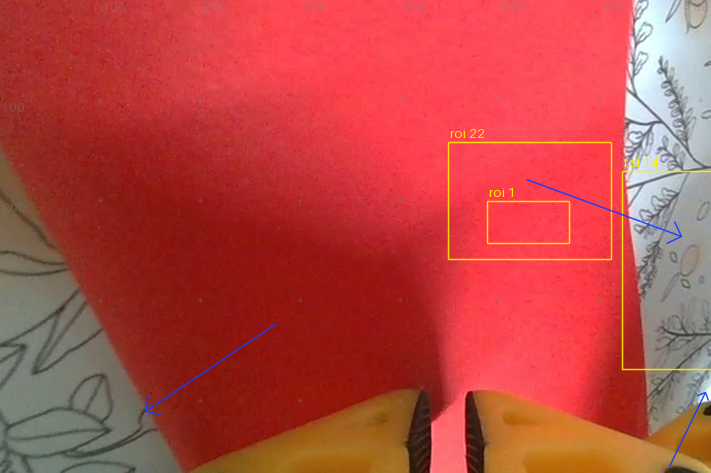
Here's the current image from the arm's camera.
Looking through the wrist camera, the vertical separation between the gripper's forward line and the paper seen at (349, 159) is 4.7 cm up.
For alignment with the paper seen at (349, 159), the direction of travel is left.
